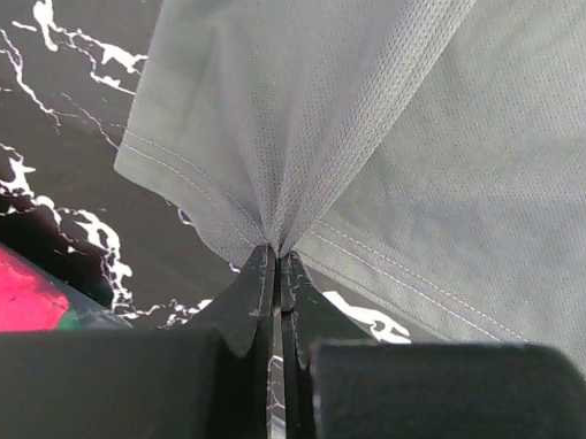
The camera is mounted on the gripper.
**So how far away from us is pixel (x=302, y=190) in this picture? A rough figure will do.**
14 cm

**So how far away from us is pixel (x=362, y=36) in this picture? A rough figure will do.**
15 cm

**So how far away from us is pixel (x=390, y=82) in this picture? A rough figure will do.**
14 cm

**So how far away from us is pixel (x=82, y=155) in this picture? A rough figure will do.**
22 cm

